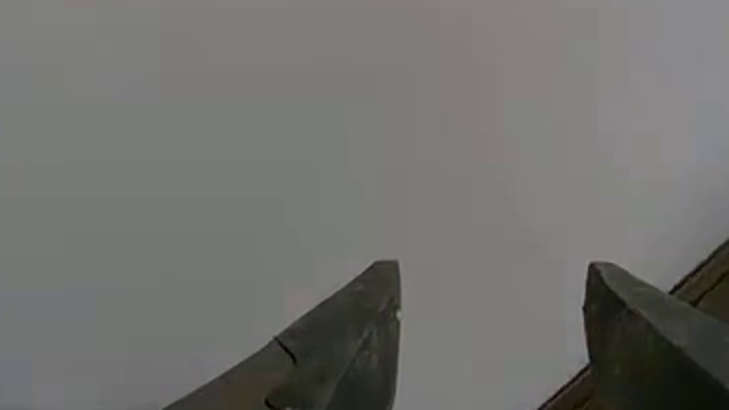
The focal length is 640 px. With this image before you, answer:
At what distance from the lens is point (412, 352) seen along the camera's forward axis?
0.769ft

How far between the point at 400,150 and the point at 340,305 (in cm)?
12.3

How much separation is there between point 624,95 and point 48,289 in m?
0.196

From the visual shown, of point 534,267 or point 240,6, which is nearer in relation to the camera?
point 240,6

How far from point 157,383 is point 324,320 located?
152 mm

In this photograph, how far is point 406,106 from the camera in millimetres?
199

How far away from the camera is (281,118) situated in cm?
19.0

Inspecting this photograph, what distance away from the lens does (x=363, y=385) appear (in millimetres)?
77

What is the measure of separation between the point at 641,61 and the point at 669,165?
0.148ft

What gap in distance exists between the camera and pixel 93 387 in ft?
0.679

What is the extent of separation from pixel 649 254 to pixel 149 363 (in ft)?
0.619

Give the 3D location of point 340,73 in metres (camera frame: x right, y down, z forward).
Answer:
(-0.007, -0.039, 0.189)

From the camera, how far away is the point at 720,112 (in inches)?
9.11

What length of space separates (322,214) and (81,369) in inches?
3.44

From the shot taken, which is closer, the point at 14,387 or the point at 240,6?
the point at 240,6

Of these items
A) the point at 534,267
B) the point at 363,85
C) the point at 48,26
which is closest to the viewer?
the point at 48,26

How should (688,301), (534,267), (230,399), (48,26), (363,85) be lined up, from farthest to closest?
(688,301)
(534,267)
(363,85)
(48,26)
(230,399)

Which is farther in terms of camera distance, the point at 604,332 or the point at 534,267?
the point at 534,267

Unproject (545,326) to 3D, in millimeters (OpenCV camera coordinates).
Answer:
(72, 48, 247)

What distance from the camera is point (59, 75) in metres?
0.171

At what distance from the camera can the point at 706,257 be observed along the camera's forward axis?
0.844 ft

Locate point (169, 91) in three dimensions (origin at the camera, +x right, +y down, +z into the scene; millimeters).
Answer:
(-54, -32, 180)

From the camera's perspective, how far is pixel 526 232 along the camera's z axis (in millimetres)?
228
